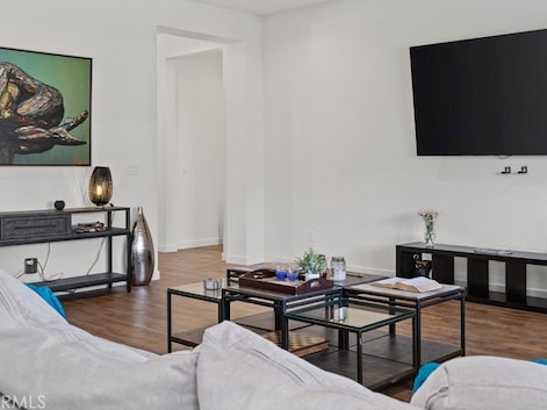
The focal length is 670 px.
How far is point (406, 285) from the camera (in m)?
3.61
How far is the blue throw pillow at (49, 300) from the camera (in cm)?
240.3
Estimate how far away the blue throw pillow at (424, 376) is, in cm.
120.6
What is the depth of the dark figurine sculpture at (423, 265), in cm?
566.0
